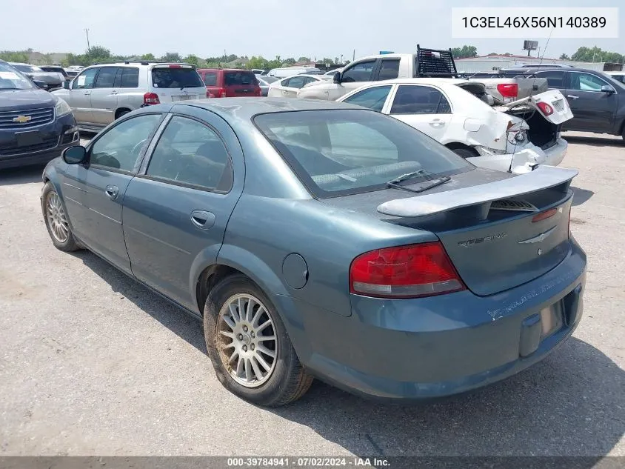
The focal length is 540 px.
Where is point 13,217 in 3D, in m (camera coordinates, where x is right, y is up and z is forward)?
(-3.54, 0.20, 6.41)

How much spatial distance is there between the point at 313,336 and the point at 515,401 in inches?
49.9

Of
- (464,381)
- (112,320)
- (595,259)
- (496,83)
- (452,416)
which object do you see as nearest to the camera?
(464,381)

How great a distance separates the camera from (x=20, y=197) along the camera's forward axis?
7.36 m

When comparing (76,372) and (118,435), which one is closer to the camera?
(118,435)

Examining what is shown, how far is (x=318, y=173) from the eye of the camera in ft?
9.25

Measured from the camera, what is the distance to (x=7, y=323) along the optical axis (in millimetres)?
3788

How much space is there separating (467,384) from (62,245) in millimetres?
4161

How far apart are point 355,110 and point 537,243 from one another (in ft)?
5.29

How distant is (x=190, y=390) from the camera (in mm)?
3041

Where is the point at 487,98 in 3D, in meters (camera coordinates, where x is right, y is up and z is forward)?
(2.25, 1.75, 6.95)

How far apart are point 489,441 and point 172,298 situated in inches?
79.5

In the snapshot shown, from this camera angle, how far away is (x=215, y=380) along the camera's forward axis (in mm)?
3142

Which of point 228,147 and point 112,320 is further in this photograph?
point 112,320

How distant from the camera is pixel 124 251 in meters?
3.79

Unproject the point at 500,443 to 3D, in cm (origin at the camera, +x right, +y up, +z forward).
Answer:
(90, -100, 260)

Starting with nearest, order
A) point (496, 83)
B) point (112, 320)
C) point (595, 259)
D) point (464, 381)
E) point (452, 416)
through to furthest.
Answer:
point (464, 381), point (452, 416), point (112, 320), point (595, 259), point (496, 83)

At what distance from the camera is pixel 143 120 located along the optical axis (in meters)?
3.91

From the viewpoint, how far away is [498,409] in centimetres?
286

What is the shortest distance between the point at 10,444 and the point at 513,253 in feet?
8.36

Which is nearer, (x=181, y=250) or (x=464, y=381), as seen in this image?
(x=464, y=381)

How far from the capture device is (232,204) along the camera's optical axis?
2.85 metres

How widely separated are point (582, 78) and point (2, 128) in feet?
37.5
